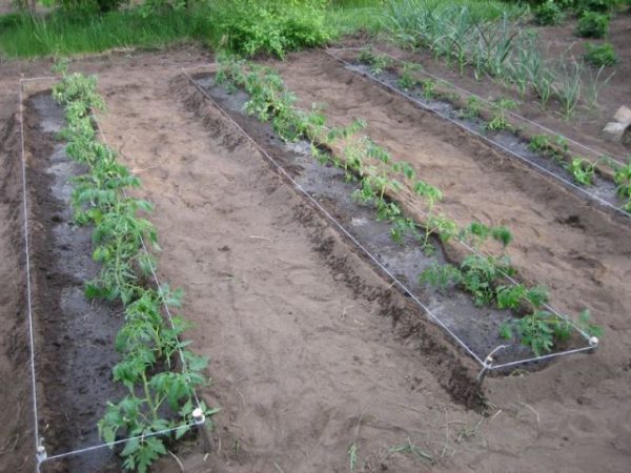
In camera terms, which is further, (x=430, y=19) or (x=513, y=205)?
(x=430, y=19)

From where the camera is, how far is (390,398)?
2984 mm

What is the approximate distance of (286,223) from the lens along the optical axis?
14.5ft

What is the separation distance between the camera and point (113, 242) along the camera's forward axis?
3.75 meters

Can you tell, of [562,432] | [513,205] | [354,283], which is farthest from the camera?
[513,205]

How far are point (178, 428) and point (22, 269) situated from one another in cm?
181

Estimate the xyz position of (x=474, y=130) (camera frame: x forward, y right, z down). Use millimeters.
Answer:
(5820, 1417, -940)

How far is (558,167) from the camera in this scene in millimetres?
5148

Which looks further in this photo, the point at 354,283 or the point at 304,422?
the point at 354,283

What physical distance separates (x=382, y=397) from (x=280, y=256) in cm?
133

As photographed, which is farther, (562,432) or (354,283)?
(354,283)

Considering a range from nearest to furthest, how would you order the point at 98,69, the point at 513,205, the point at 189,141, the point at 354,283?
the point at 354,283, the point at 513,205, the point at 189,141, the point at 98,69

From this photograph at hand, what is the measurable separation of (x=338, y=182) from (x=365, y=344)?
6.06ft

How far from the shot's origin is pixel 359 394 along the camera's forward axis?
9.87ft

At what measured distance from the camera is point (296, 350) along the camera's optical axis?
3.28 metres

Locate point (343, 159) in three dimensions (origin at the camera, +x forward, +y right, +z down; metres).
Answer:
(5.19, 0.22, -0.61)

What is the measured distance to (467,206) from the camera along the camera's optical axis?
15.1 ft

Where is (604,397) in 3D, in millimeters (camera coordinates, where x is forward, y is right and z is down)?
(2998, 1323, 740)

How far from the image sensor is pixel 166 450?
2654 mm

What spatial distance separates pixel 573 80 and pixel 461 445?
5206mm

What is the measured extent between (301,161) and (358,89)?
6.75 ft

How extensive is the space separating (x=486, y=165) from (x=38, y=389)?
3.72 m

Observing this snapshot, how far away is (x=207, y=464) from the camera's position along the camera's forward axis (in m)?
2.61
